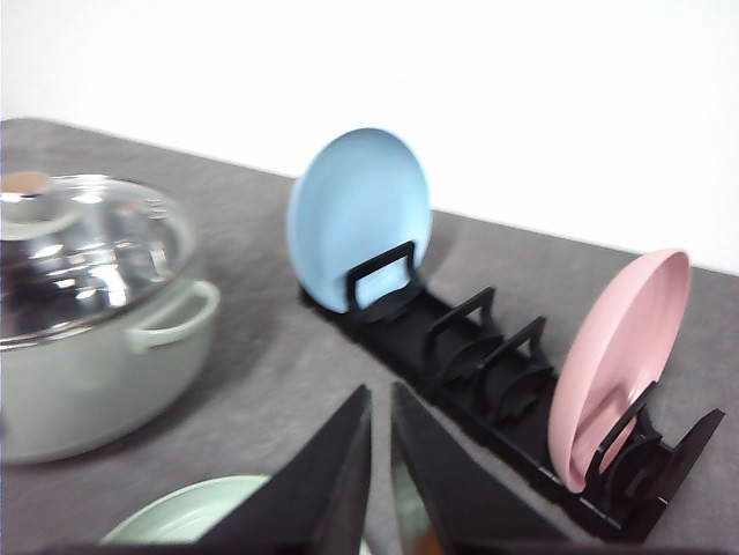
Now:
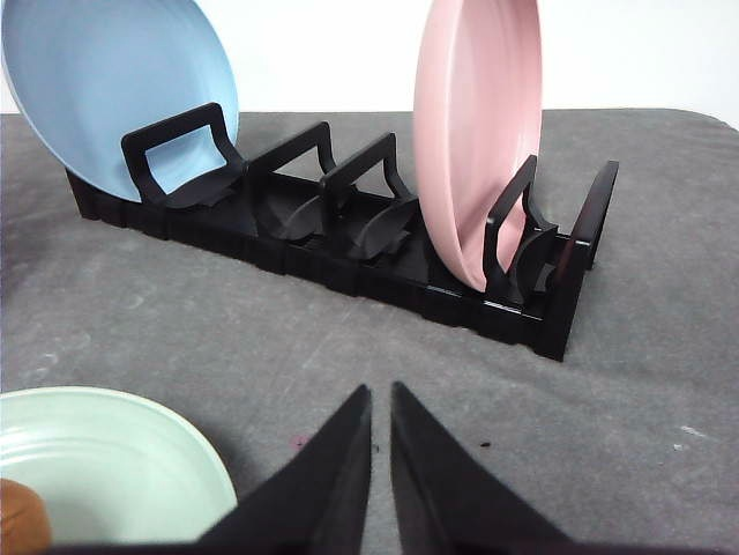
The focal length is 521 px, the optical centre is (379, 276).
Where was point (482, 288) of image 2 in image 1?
[580, 489]
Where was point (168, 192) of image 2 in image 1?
[364, 308]
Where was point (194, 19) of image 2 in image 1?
[412, 170]
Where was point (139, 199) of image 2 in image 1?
[344, 311]
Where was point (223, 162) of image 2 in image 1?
[406, 282]
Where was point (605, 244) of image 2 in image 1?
[703, 455]
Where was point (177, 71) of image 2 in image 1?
[390, 209]
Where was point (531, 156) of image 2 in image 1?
[652, 383]
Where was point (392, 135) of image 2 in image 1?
[542, 319]
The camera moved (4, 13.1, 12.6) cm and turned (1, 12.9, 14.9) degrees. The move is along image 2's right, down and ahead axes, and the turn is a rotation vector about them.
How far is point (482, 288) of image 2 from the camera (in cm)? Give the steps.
Match in image 1: (580, 489)
Lens distortion: small
With the camera's turn undone = (580, 489) rotated by (-1, -12.9, -14.9) degrees = (501, 444)
Shift in y = 444 − 288 = 156 px
Pixels from centre = 444 − 276 = 168 px
Depth = (focal length × move down − pixels from centre × move ahead) / shift = (521 × 13.1 − 168 × 12.6) / 156 = (6825.1 − 2116.8) / 156 = 4708.3 / 156 = 30.2 cm
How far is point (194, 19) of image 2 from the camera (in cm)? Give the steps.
Match in image 1: (412, 170)
Lens distortion: small
With the camera's turn undone = (412, 170) rotated by (-1, -12.9, -14.9) degrees = (268, 188)
Shift in y = 188 − 19 = 169 px
Pixels from centre = 188 − 276 = -88 px
Depth = (focal length × move down − pixels from centre × move ahead) / shift = (521 × 13.1 − (-88) × 12.6) / 169 = (6825.1 − (-1108.8)) / 169 = 7933.9 / 169 = 46.9 cm
